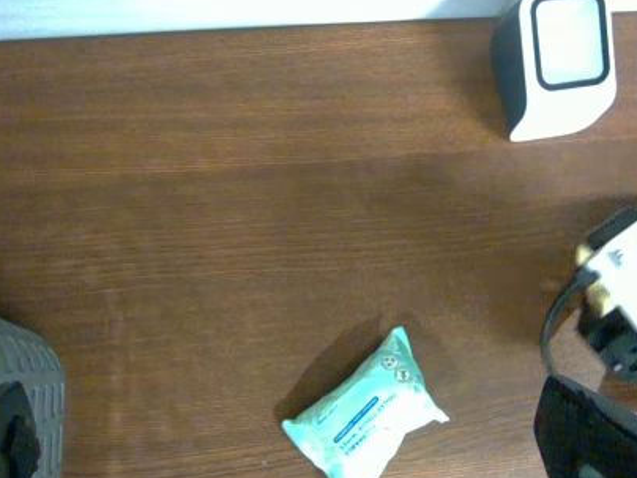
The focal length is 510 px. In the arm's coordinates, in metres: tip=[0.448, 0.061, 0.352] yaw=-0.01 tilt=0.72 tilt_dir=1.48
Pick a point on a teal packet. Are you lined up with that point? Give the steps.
Teal packet: pixel (347, 431)
Going straight down, the gripper lands at: (257, 373)
Error right in the image ≈ 0.074 m
Error up in the image ≈ -0.044 m
Image right, in the arm's axes = (cos(yaw), sin(yaw)) = (cos(-0.01), sin(-0.01)) = (1.000, -0.010)
Image up, in the arm's axes = (-sin(yaw), cos(yaw)) = (0.010, 1.000)
Move = error right × image right + error up × image up = 0.074 × (1.000, -0.010) + (-0.044) × (0.010, 1.000) = (0.074, -0.045) m
Target = tip + move = (0.448, 0.061) + (0.074, -0.045) = (0.522, 0.016) m
Distance to move = √(0.074² + (-0.045)²) = 0.087 m
Lined up (within 0.02 m)? 0.087 ≥ 0.02, so no
